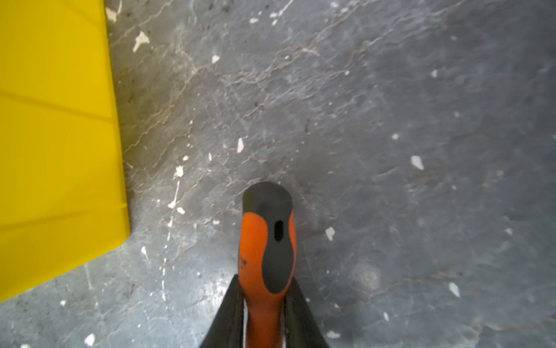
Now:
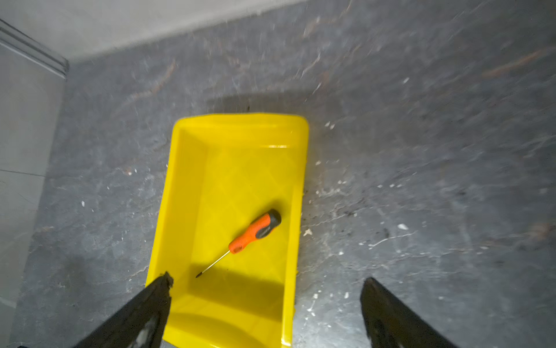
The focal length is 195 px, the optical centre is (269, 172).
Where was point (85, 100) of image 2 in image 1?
out of view
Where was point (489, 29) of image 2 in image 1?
out of view
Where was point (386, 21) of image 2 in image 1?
out of view
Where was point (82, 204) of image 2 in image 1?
out of view
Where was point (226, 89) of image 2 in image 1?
out of view
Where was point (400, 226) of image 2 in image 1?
out of view
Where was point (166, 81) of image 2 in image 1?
out of view
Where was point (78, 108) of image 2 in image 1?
out of view
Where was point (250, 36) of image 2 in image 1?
out of view
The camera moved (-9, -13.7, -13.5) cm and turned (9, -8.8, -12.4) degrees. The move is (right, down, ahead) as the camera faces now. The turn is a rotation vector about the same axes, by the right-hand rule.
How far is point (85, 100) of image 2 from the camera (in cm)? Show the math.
Match in image 1: out of view, so can't triangulate
Depth by eye ≈ 45.0 cm
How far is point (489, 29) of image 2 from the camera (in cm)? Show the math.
Match in image 1: out of view, so can't triangulate
Depth by eye ≈ 24.7 cm
